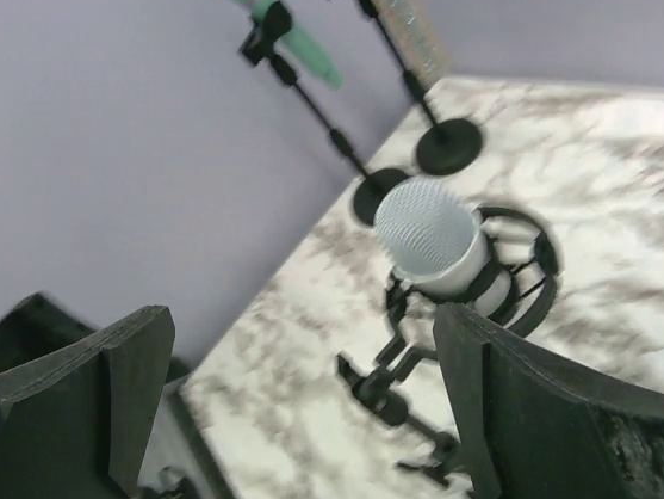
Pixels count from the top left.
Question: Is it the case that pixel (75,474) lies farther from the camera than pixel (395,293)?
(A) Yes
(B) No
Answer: B

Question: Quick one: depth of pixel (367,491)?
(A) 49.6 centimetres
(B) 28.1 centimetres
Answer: A

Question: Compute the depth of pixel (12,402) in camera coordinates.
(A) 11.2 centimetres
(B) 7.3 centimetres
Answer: B

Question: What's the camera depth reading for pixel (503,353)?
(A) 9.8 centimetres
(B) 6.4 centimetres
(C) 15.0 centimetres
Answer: A

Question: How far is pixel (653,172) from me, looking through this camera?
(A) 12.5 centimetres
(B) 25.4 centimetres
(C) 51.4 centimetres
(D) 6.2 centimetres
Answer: C

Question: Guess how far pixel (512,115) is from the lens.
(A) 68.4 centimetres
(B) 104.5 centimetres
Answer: A

